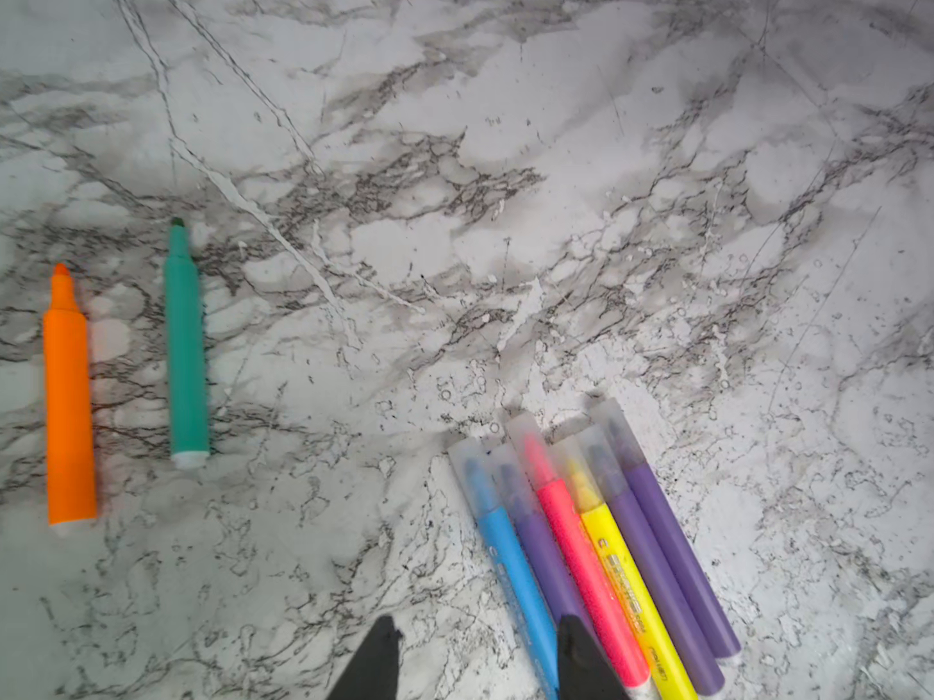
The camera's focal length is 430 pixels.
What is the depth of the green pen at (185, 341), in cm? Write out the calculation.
True size: about 12.1 cm
Edges: (180, 218), (191, 469)
Apparent size = sqrt((191 - 180)^2 + (469 - 218)^2) = 251 px
Distance from the camera = focal length * true size / apparent size = 430 * 12.1 / 251 = 20.7 cm
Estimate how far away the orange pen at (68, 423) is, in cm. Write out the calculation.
True size: about 11.7 cm
Edges: (62, 264), (73, 521)
Apparent size = sqrt((73 - 62)^2 + (521 - 264)^2) = 257 px
Distance from the camera = focal length * true size / apparent size = 430 * 11.7 / 257 = 19.6 cm
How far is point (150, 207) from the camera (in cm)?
23.1
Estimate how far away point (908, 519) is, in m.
0.246
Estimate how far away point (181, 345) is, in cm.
20.4
